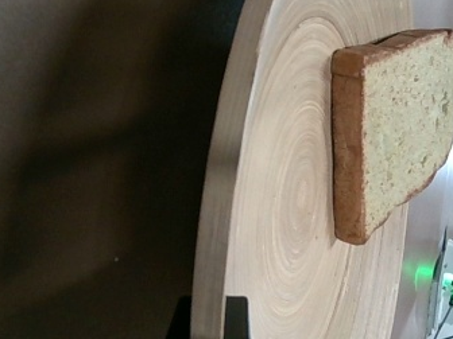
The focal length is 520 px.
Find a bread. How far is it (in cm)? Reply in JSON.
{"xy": [397, 86], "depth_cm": 30.2}
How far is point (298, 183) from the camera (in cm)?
26.1
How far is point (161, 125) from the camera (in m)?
0.176
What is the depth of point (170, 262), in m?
0.193
